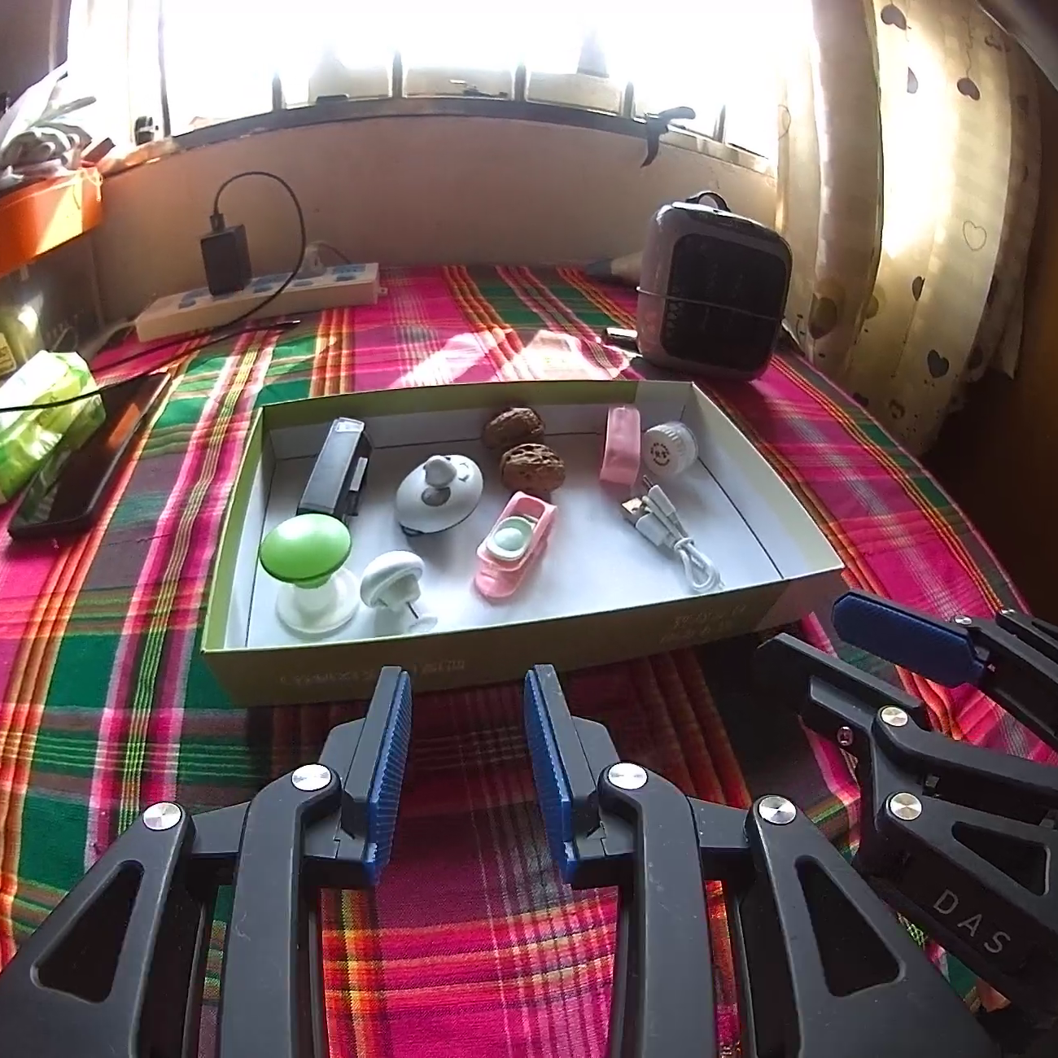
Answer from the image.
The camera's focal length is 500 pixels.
Any idea how far the phone @ (66, 494) is from the white round gadget @ (441, 494)? In inches, please. Roughly is fine. Spell it out.
Nine inches

Quick one: depth of the white round gadget @ (441, 494)? In inches, please. Roughly is fine. Spell it out.
Eight inches

What's the depth of the power strip in this frame? In inches, please. Roughly is fine. Spell it out.
Sixteen inches

